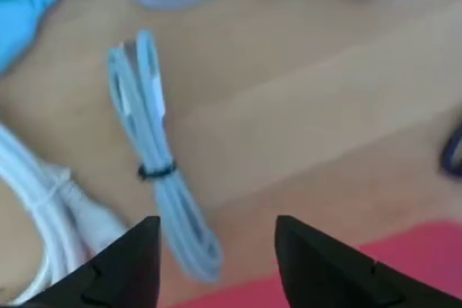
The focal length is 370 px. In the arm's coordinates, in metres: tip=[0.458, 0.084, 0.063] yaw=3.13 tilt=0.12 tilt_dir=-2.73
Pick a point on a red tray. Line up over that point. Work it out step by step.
Red tray: pixel (459, 261)
Spot straight below the gripper: (191, 167)
Gap right in the image ≈ 0.137 m
Gap up in the image ≈ -0.051 m
Image right, in the arm's axes = (cos(yaw), sin(yaw)) = (cos(3.13), sin(3.13)) = (-1.000, 0.012)
Image up, in the arm's axes = (-sin(yaw), cos(yaw)) = (-0.012, -1.000)
Move = gap right × image right + gap up × image up = 0.137 × (-1.000, 0.012) + (-0.051) × (-0.012, -1.000) = (-0.136, 0.053) m
Goal = tip + move = (0.458, 0.084) + (-0.136, 0.053) = (0.322, 0.137) m
Distance to move = √((-0.136)² + 0.053²) = 0.146 m
Lined up before moving (within 0.02 m)? 0.146 ≥ 0.02, so no
